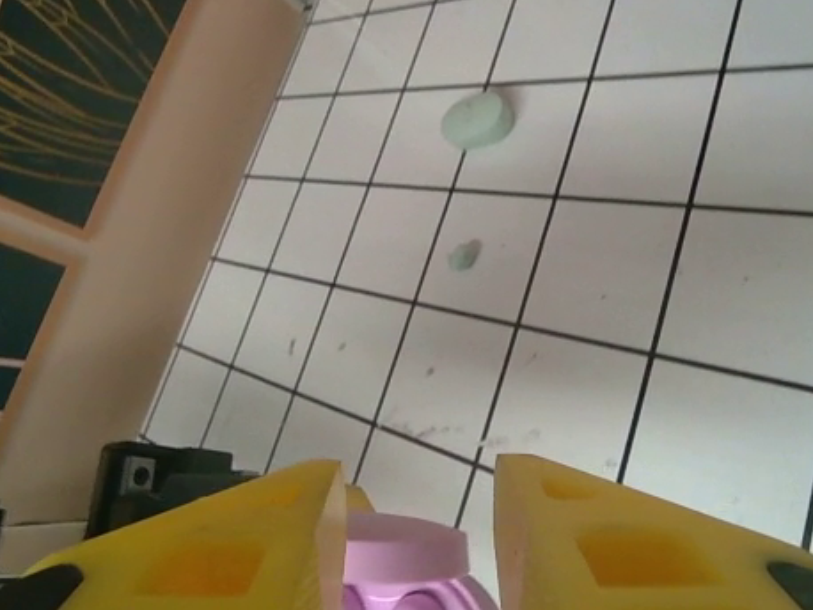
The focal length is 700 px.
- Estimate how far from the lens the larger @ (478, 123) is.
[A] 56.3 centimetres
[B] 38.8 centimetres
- [A]
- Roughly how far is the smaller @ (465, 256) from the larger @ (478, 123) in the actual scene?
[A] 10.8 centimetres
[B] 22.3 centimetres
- [A]
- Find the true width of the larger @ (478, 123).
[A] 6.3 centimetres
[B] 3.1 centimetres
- [A]
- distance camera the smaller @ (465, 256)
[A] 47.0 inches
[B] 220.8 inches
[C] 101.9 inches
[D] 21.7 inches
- [D]
